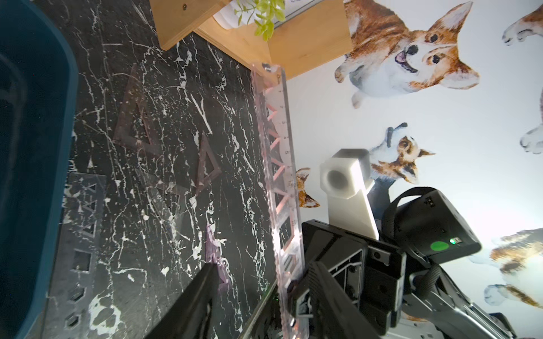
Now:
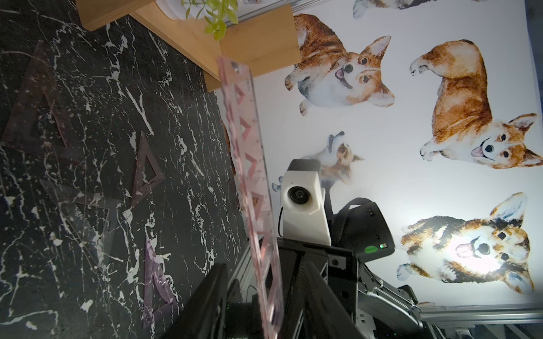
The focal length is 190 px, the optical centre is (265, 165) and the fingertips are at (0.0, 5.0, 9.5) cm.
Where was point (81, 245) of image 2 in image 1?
[160, 222]
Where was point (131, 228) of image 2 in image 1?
[195, 213]
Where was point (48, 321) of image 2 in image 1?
[141, 277]
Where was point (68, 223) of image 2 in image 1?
[152, 204]
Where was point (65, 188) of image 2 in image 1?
[150, 176]
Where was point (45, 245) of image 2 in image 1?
[138, 218]
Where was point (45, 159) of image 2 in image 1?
[137, 153]
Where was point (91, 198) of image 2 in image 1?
[167, 185]
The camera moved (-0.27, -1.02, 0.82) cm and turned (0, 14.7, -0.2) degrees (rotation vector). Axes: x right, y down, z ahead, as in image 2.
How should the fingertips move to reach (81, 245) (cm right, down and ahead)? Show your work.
Match in image 1: (160, 222)
Lens distortion: small
Without the rotation = (160, 222) rotated by (0, -14.7, 0.2) degrees = (84, 233)
Disparity in y = 233 - 245 = -12 px
Pixels from centre = 233 - 165 = 68 px
Depth = (focal length * move down - pixels from centre * move ahead) / disparity = (190 * (-1.02) - 68 * 0.82) / (-12) = (-193.8 - 55.76) / (-12) = -249.56 / (-12) = 20.8 cm
Right of the camera ≈ -20.2 cm
Down from the camera ≈ 8.2 cm
From the fingertips = (right, down, depth) - fingertips = (-20.2, 8.2, 20.8) - (0.0, 5.0, 9.5) = (-20.2, 3.2, 11.3) cm
Between the fingers? no
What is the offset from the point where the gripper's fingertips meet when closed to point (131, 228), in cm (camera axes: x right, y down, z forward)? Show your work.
Match in image 1: (195, 213)
Lens distortion: small
Without the rotation = (195, 213) rotated by (0, -14.7, 0.2) degrees = (132, 220)
Disparity in y = 220 - 228 = -8 px, too small to triangulate
Depth by eye ≈ 27.3 cm
Right of the camera ≈ -19.3 cm
Down from the camera ≈ 8.5 cm
From the fingertips = (right, down, depth) - fingertips = (-19.3, 8.5, 27.3) - (0.0, 5.0, 9.5) = (-19.3, 3.5, 17.8) cm
Between the fingers? no
